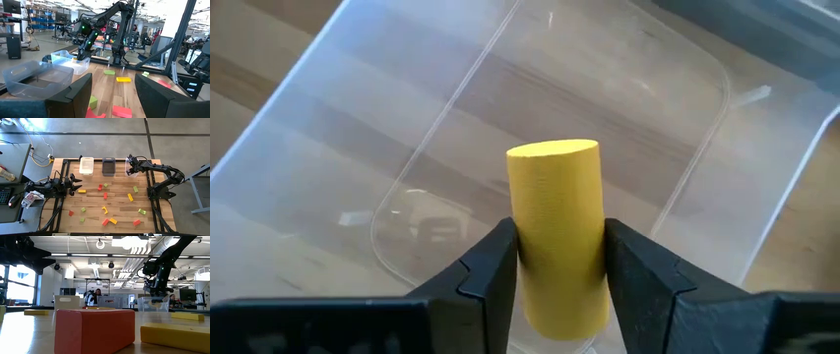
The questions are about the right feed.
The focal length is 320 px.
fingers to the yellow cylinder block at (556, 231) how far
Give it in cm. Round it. 2 cm.
